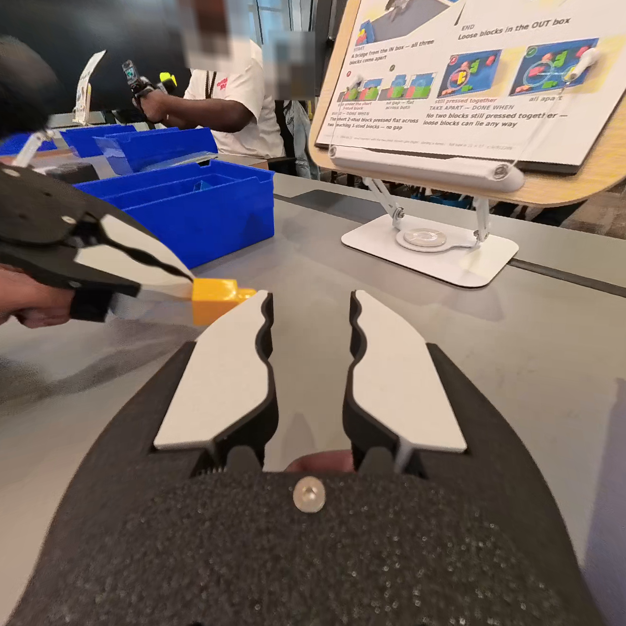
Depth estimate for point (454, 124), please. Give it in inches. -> 10
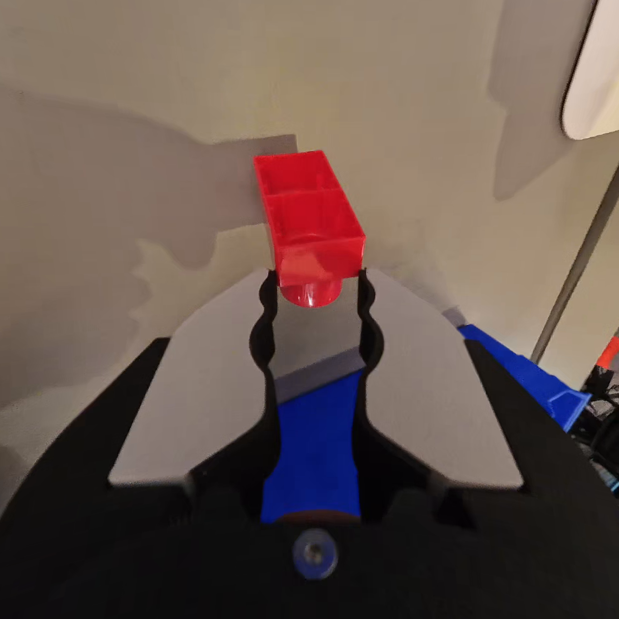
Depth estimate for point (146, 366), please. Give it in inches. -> 3
